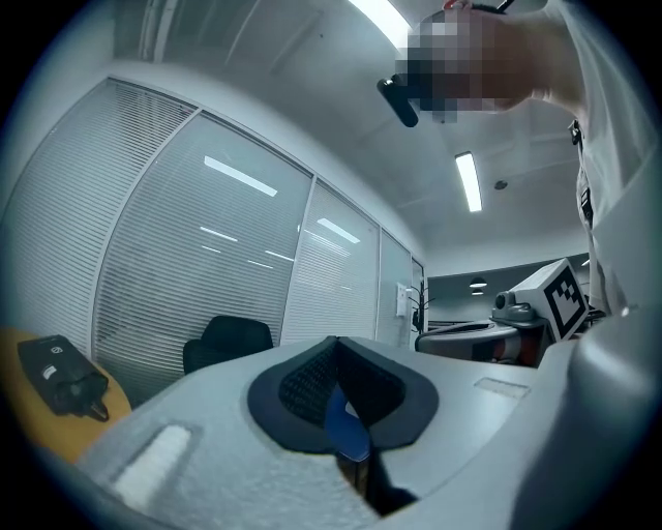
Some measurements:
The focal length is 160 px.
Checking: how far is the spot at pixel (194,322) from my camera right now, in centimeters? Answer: approximately 62.0 cm
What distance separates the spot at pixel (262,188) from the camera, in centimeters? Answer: approximately 97.0 cm
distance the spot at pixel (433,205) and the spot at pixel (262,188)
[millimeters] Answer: approximately 2986 mm
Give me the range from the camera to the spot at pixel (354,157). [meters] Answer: approximately 1.798 m
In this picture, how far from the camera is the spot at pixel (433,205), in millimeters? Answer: approximately 2584 mm
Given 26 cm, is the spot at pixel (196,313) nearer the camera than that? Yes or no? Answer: no
